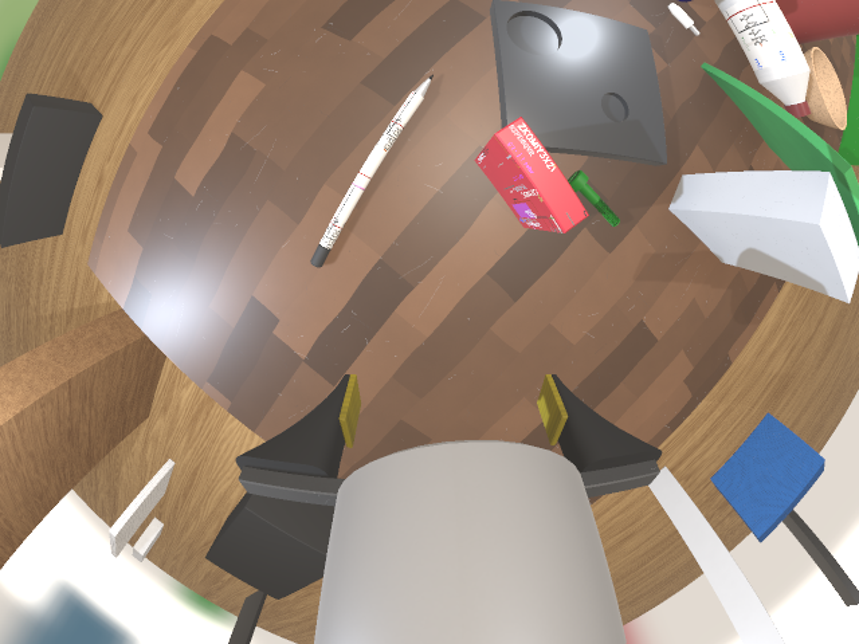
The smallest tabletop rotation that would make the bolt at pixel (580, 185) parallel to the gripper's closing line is 38 deg.
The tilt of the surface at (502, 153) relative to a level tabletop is 89 deg.
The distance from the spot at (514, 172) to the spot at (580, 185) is 72mm.
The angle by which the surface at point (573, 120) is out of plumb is 90 deg.
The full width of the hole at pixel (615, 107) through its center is 22mm.
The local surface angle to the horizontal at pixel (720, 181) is 90 deg.
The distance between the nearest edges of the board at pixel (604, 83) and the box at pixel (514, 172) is 5mm.
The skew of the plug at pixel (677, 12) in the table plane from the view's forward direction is 53 deg.
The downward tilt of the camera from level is 72 deg.
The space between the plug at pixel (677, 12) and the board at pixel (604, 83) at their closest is 60mm.
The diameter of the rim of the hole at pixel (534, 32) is 38mm.
